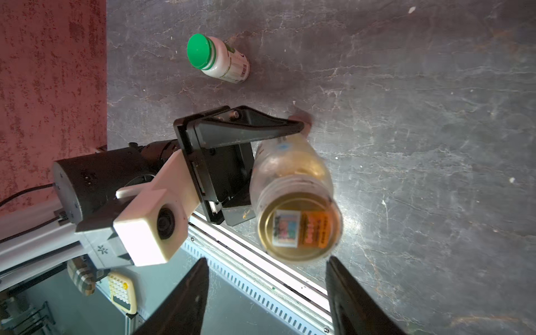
### How much reach is still needed along the approach axis to get level with the white bottle? Answer in a sentence.
The white bottle lies ahead of the gripper tips, along the gripper axis, by 263 millimetres.

### Compute the distance between the fingertips and the green cap. Answer in a sentence.
The green cap is located 265 millimetres from the end effector's fingertips.

### Where does the white bottle sit laterally compared with the fingertips? Answer in a sentence.
The lateral shift required before the jaws line up with the white bottle is 49 millimetres to the left.

